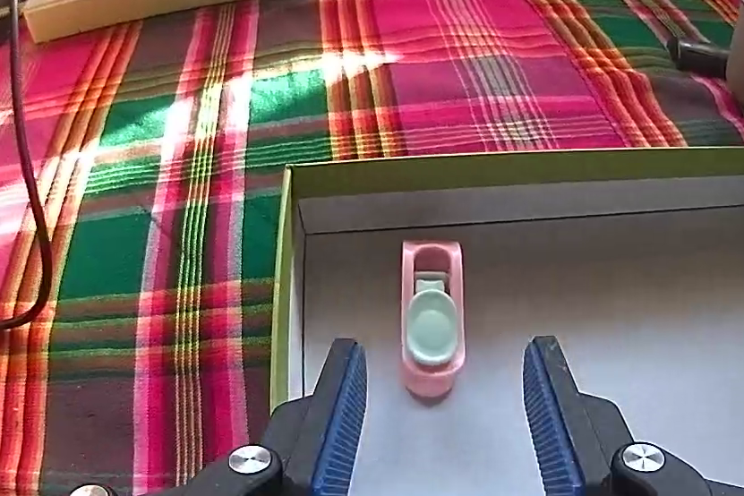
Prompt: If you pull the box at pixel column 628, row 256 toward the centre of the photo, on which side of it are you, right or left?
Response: Left

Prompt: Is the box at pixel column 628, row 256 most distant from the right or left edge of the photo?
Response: Left

